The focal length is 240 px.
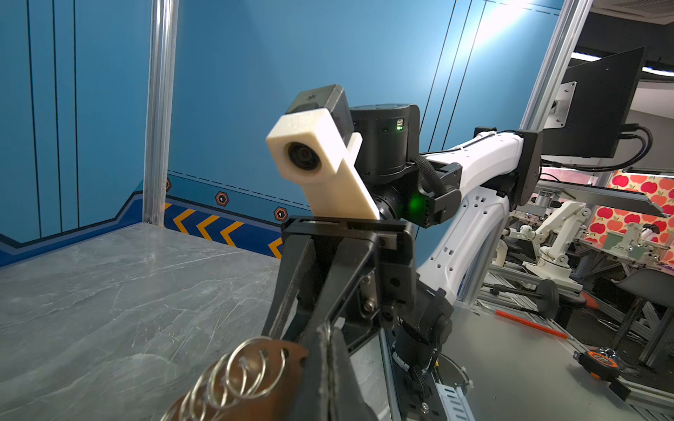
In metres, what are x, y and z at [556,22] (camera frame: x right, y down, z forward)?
(0.558, -0.422, 0.579)

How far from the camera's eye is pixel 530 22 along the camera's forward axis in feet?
1.920

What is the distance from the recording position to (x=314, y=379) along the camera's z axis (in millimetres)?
68

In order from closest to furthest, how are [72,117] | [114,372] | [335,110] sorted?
1. [335,110]
2. [114,372]
3. [72,117]

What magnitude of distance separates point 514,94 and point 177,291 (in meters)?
0.911

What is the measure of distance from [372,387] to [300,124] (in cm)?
41.0

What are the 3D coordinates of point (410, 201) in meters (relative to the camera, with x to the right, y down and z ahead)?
(0.086, -0.005, 0.253)

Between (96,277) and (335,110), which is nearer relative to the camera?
(335,110)

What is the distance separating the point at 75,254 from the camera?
0.503 metres

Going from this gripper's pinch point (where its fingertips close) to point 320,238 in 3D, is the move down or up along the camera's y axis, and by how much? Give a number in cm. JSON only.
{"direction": "up", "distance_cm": 3.0}

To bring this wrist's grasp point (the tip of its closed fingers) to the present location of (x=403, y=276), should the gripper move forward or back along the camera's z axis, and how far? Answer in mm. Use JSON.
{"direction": "forward", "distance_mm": 58}

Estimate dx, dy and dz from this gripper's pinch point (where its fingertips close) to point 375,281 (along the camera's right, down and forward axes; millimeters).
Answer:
(29, -5, 57)

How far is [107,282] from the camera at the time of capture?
1.478ft

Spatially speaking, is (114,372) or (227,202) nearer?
(114,372)

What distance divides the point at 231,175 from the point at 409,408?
68.3 cm

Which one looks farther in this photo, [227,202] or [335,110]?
[227,202]

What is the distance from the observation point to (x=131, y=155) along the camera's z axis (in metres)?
0.671

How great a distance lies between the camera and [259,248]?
0.767 meters

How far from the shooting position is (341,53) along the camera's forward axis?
2.100ft

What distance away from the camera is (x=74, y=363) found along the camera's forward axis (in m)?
0.306

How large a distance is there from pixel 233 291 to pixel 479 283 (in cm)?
68.4

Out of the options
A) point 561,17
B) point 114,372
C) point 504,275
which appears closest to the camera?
point 114,372

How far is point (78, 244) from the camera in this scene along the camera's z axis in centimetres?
53.9

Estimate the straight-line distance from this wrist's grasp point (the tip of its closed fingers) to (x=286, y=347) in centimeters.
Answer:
2.3

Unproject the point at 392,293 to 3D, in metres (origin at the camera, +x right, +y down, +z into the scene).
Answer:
(0.043, 0.056, 0.161)

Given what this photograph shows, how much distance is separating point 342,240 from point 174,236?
0.690 m

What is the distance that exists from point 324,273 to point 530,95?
0.756 meters
